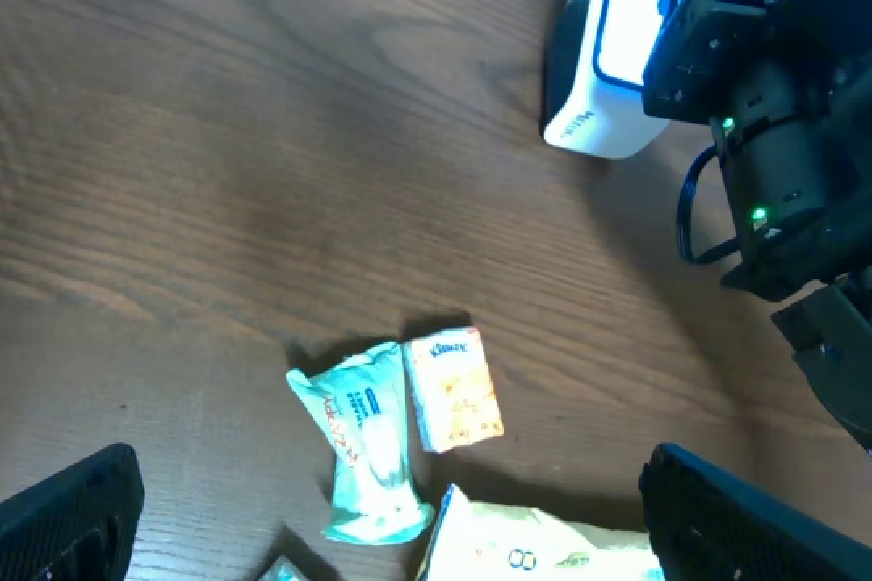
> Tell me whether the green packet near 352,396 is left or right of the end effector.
Left.
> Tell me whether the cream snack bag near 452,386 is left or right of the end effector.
Right.
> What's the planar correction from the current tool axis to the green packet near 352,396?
Left by 20 millimetres / down by 123 millimetres.
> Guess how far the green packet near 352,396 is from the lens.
316 millimetres.
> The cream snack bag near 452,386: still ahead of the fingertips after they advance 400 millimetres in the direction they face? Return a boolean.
False
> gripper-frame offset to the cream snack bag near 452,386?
Right by 42 millimetres / down by 131 millimetres / forward by 205 millimetres.
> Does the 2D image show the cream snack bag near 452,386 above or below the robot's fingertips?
Above.
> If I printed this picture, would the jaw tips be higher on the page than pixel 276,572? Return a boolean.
True.
